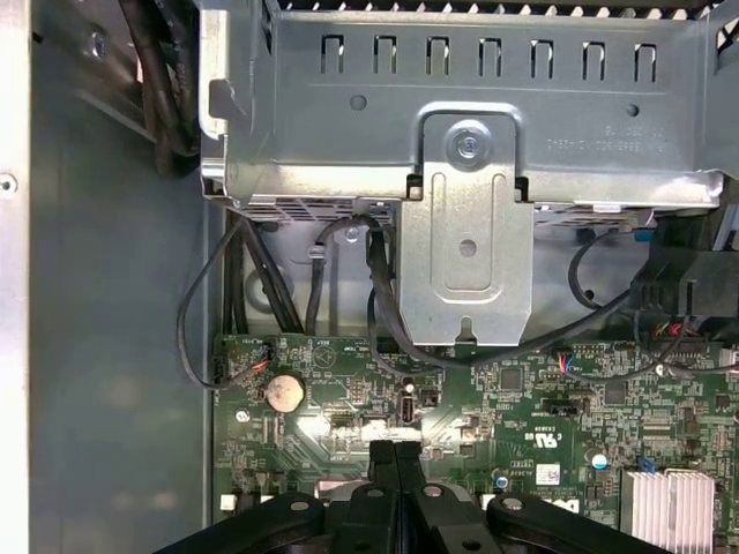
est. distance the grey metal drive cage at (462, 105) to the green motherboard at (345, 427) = 17 centimetres
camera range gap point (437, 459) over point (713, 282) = 8 centimetres
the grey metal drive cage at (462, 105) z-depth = 16 centimetres
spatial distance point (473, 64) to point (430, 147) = 3 centimetres
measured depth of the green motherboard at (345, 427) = 25 centimetres
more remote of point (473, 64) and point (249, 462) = point (249, 462)
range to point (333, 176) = 17 centimetres
